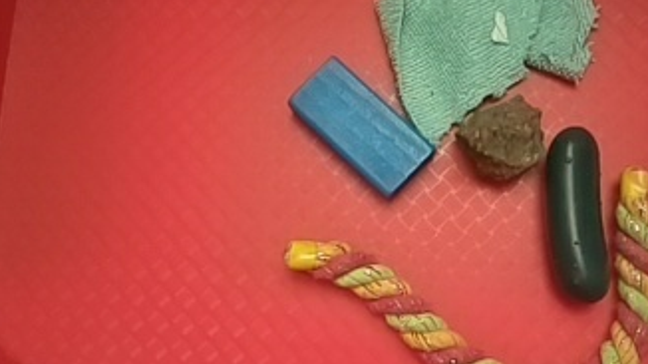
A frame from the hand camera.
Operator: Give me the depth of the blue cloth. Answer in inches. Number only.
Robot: 11.4
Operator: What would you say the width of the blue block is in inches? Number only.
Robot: 1.2
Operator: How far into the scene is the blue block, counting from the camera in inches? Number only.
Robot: 11.2
